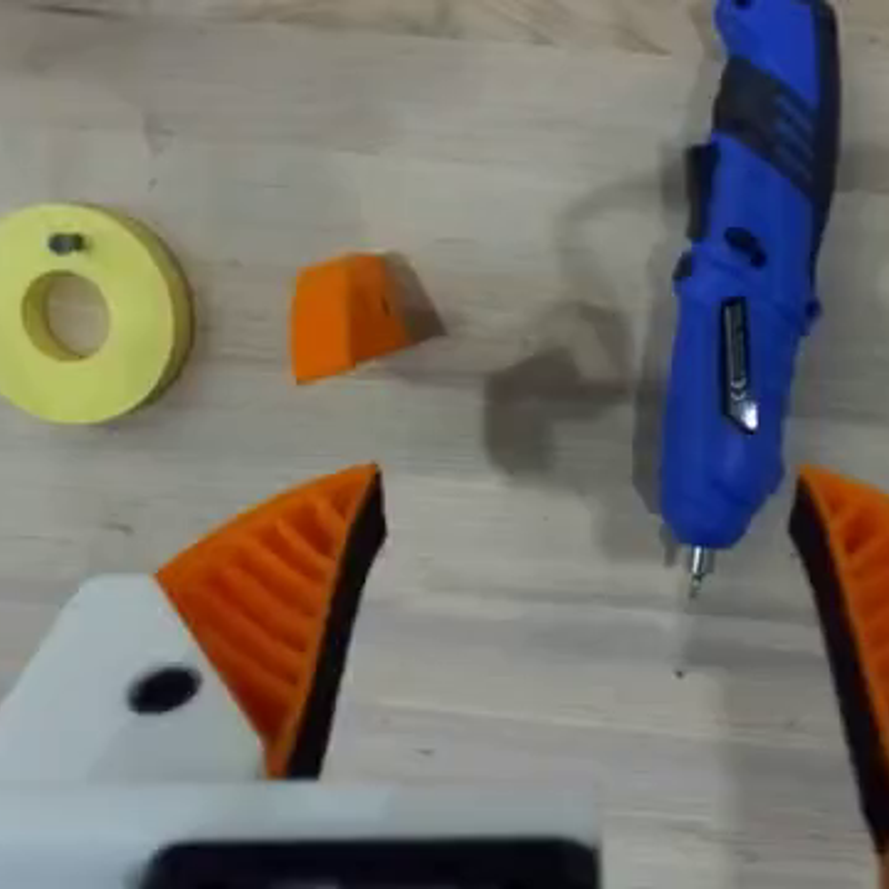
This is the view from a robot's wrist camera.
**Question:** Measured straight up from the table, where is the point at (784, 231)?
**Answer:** ~3.9 centimetres

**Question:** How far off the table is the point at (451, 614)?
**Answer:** ~0.0 centimetres

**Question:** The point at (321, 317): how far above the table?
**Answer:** ~7.4 centimetres

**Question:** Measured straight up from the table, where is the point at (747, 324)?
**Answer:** ~4.4 centimetres

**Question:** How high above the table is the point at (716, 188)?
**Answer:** ~3.3 centimetres

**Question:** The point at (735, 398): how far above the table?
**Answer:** ~4.6 centimetres

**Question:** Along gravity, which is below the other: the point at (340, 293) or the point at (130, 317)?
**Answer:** the point at (130, 317)

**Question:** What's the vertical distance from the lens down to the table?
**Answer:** ~37.5 centimetres

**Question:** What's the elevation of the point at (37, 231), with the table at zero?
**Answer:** ~1.6 centimetres

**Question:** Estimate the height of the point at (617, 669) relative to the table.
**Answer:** ~0.0 centimetres

